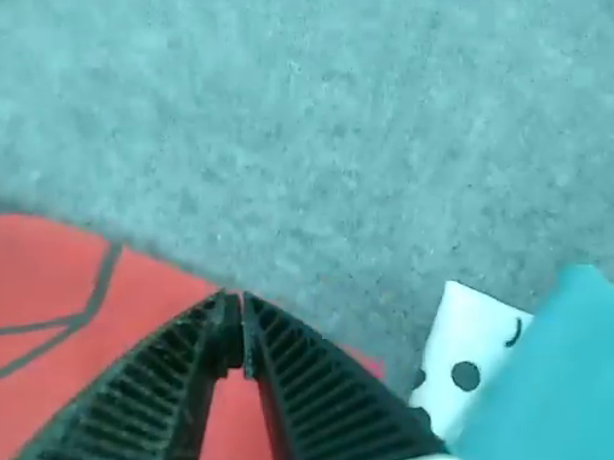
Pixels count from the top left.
Q1. the surface at (607, 252) vs the surface at (155, 217), which is further away
Tell me briefly.
A1. The surface at (607, 252) lies farther out.

Q2. how far away is the surface at (121, 53) from the surface at (155, 217)
Tell me briefly.
A2. 2.3 inches or so.

Q3. Quick one: depth of the surface at (121, 53)? Tell me briefly.
A3. Estimated at 7.6 inches.

Q4. Can you tell if the surface at (214, 228) is closer to the camera than the surface at (291, 367)? Yes or no?
A4. no

